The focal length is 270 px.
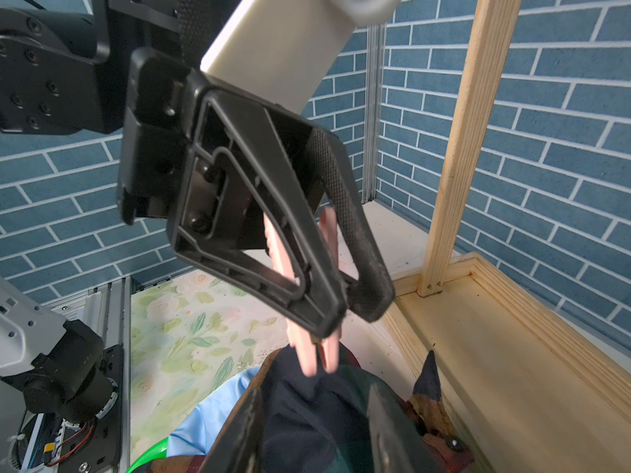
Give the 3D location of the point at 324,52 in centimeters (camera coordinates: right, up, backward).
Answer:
(0.4, 7.2, -11.4)

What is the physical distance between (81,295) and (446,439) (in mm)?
737

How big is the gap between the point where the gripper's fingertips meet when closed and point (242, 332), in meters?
0.434

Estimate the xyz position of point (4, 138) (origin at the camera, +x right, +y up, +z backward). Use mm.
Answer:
(-510, 149, -429)

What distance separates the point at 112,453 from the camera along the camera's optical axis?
1.124 feet

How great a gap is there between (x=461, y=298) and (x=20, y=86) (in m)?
0.607

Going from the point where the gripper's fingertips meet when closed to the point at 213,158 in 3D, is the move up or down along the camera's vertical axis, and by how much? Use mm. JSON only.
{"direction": "up", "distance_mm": 78}

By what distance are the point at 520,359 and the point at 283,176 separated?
512 mm

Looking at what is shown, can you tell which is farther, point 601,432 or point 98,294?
point 98,294

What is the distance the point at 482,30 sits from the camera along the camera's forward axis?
0.987 ft

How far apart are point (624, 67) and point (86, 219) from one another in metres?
0.913

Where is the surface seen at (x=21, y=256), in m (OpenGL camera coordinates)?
(-0.581, -0.037, -0.510)

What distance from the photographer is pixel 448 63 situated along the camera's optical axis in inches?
21.95

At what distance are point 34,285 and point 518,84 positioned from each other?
3.280 ft

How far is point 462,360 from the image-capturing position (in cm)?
42.2

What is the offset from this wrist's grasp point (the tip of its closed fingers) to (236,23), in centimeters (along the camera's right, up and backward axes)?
(-2.7, 12.4, -0.2)

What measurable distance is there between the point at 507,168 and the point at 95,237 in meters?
0.850

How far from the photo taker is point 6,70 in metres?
0.138

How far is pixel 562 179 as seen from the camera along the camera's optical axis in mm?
459

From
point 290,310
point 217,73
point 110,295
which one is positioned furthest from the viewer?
point 110,295

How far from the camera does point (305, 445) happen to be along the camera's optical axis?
0.198 m

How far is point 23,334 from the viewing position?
10.84 inches

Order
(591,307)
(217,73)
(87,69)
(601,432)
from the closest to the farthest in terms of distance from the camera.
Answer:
(217,73)
(87,69)
(601,432)
(591,307)

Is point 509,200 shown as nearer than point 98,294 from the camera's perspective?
Yes

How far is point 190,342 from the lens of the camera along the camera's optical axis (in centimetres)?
48.0

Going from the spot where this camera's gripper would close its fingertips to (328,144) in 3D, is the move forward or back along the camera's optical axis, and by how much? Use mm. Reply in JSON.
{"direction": "forward", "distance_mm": 19}

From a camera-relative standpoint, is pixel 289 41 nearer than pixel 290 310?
No
